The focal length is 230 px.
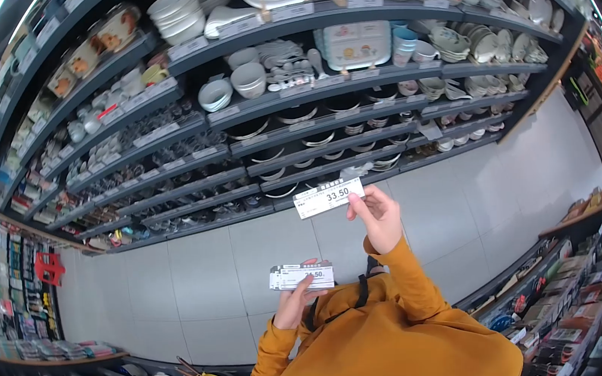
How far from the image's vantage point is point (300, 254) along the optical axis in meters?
1.52

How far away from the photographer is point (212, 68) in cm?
78.0

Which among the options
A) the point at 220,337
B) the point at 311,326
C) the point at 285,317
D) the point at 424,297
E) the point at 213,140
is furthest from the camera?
the point at 220,337

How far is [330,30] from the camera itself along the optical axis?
0.57m

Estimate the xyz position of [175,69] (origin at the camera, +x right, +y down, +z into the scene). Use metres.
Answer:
(-0.317, -0.298, 0.458)

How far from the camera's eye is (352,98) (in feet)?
2.94

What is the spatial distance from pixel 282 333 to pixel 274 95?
64.5cm

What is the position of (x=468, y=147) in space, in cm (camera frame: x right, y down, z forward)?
(138.7, -32.4, 149.8)

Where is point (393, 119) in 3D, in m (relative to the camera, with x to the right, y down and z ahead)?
(0.460, -0.342, 1.040)

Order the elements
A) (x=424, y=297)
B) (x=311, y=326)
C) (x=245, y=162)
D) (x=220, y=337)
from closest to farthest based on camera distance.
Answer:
(x=424, y=297), (x=311, y=326), (x=245, y=162), (x=220, y=337)

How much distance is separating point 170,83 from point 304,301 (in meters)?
0.62

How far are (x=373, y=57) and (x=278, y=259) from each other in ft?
4.34

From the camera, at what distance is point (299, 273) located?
412mm

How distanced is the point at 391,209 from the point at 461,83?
125.7 cm

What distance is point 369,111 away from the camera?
86.7cm

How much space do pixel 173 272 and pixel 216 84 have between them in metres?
1.56

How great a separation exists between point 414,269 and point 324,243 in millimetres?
1249

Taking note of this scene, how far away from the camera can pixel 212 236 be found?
5.282 feet

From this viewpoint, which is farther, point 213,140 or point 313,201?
point 213,140

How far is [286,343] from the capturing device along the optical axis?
353mm

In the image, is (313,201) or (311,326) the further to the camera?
(311,326)

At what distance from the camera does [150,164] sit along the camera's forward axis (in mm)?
910

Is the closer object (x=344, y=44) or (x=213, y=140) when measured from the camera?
(x=344, y=44)
